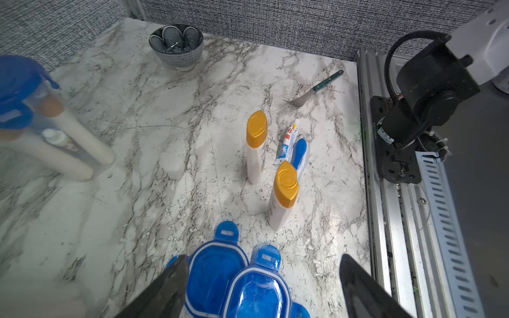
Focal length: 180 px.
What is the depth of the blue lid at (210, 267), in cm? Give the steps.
Actual size ≈ 5.7 cm
Endpoints: (191, 257), (231, 279)
Size in pixels = √((231 - 191)² + (279 - 257)²) = 46 px
Distance from the camera = focal length × actual size / size in pixels = 180 × 5.7 / 46 = 22.3 cm
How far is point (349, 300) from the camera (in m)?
0.079
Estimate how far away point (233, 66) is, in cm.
43.5
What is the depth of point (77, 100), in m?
0.345
